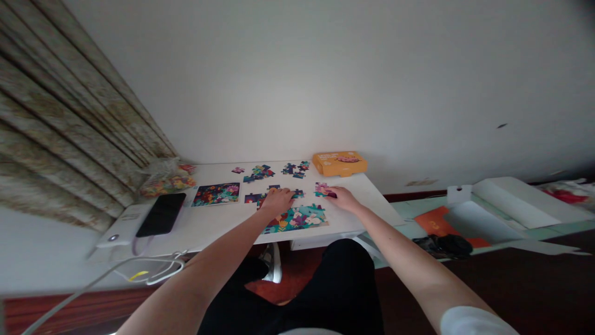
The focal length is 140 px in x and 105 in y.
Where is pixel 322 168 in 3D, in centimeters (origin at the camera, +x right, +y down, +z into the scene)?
(12.0, 0.1, 63.4)

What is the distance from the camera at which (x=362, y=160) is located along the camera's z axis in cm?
68.6

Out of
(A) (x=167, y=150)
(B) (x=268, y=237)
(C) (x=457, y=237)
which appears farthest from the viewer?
(A) (x=167, y=150)

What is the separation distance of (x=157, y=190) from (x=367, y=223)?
0.703m

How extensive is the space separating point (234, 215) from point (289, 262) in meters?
1.429

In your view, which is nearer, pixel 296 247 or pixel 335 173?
pixel 335 173

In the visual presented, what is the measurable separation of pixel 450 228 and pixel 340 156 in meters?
0.653

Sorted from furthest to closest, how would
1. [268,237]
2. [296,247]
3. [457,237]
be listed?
1. [296,247]
2. [457,237]
3. [268,237]

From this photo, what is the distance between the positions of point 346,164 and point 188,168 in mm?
697

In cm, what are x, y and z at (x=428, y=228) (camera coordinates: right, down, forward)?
(66.5, 40.2, 72.2)

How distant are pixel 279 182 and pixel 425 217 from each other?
762 mm

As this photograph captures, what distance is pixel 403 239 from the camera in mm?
322

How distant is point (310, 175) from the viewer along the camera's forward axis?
0.658 m

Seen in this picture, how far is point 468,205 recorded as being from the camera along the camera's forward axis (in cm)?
65.4

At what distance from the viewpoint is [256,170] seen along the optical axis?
0.668 metres

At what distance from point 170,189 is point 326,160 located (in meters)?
0.638

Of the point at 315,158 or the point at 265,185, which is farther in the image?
the point at 315,158

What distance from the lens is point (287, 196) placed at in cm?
48.6

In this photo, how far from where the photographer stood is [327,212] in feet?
1.647

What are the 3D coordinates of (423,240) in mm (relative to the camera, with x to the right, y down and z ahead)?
(497, 374, 561)

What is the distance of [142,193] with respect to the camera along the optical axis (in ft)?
1.654

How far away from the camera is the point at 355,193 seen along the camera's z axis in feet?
1.926

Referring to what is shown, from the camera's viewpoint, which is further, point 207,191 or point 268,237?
point 207,191
